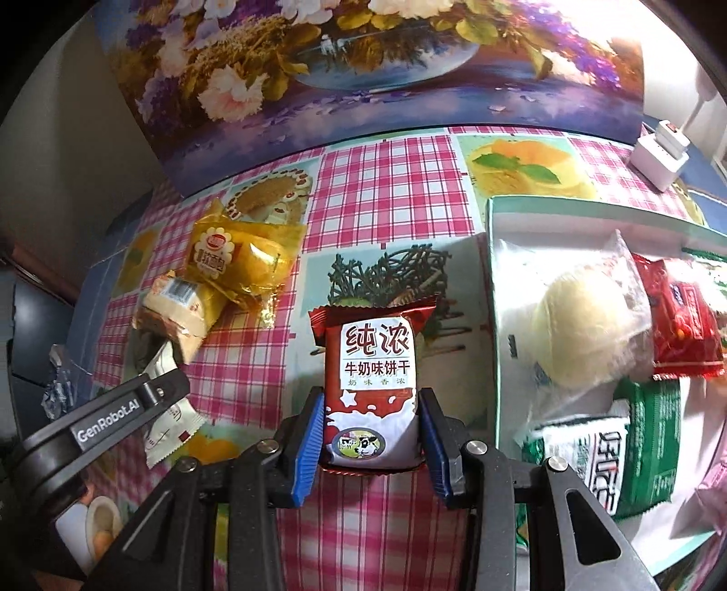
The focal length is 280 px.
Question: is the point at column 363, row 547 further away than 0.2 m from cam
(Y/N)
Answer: N

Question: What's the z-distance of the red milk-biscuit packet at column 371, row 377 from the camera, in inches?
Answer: 4.3 in

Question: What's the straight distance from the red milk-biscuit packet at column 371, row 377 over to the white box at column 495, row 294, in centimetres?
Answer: 6.8 cm

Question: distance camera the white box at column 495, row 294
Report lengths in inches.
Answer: 4.7 in

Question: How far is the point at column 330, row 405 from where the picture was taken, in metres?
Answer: 0.105 m

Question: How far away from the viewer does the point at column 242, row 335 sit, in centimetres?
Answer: 18.7 cm

